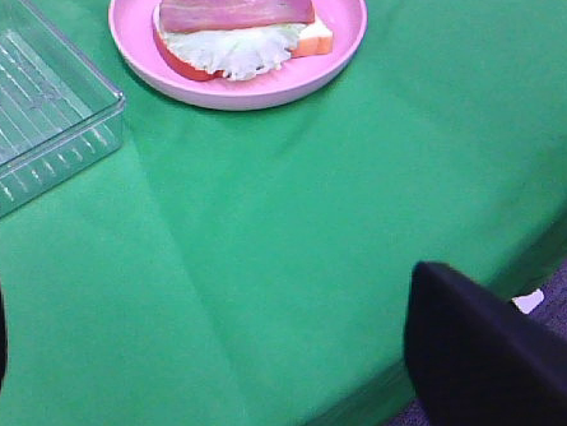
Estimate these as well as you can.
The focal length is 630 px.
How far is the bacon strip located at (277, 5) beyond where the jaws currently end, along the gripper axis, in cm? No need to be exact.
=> About 42 centimeters.
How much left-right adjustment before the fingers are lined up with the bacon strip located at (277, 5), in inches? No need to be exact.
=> Right 3 inches.
